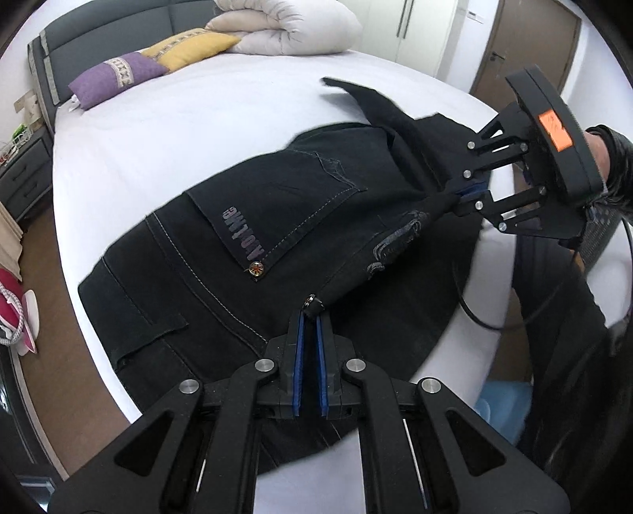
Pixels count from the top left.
**Question:** What depth would a depth sensor at the camera report for the spot at pixel (299, 203)?
a) 24.3 cm
b) 11.1 cm
c) 2.3 cm
d) 5.1 cm
**Answer:** a

**Question:** Depth to the spot at pixel (125, 185), please.
a) 6.8 cm
b) 18.2 cm
c) 11.1 cm
d) 29.6 cm
**Answer:** d

**Question:** Between the spot at pixel (175, 156) and the spot at pixel (220, 415), what's the distance?
a) 64.2 cm
b) 41.2 cm
c) 100.1 cm
d) 156.0 cm
**Answer:** b

**Question:** Depth of the spot at pixel (235, 157) from the viewer?
a) 61.4 cm
b) 19.4 cm
c) 109.0 cm
d) 34.5 cm
**Answer:** d

**Question:** Tell me the distance from the viewpoint to the spot at pixel (220, 415).
a) 12.6 cm
b) 3.6 cm
c) 5.5 cm
d) 8.3 cm
**Answer:** c

**Question:** camera to the spot at pixel (449, 226) longer than camera to the spot at pixel (128, 173)?
a) No
b) Yes
**Answer:** a

**Question:** Is the spot at pixel (175, 156) more distant from the camera than 25 cm?
a) Yes
b) No
**Answer:** a

